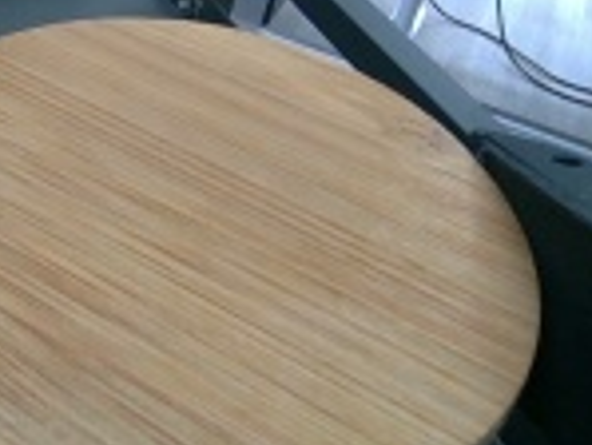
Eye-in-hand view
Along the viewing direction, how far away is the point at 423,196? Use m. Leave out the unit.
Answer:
0.089
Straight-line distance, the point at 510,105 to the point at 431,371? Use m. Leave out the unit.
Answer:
1.966
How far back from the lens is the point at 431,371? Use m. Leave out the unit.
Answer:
0.075
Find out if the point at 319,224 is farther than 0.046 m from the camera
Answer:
yes
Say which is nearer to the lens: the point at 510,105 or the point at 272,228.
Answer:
point at 272,228
